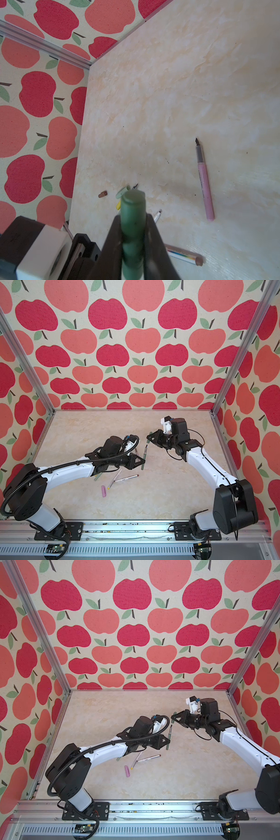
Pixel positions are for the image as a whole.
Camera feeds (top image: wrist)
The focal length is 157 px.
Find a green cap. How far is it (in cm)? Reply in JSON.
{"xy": [132, 206], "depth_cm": 7.0}
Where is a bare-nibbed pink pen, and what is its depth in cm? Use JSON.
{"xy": [205, 188], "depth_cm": 24.9}
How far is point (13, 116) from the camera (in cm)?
62.6
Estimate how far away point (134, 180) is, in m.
0.397
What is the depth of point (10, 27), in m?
0.606
